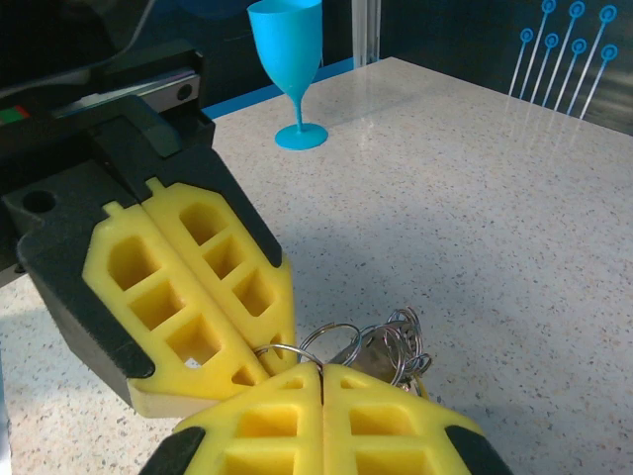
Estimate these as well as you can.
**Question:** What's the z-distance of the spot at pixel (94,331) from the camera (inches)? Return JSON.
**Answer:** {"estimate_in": 3.1}

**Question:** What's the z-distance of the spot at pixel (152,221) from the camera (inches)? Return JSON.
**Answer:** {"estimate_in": 3.6}

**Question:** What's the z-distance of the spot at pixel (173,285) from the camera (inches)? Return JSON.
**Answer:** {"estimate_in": 3.6}

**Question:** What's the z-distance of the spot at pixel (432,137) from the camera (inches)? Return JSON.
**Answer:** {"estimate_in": 20.5}

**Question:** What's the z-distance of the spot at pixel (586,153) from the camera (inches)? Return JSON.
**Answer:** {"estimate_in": 18.3}

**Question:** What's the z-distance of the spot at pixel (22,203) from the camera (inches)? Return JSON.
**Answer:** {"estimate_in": 3.2}

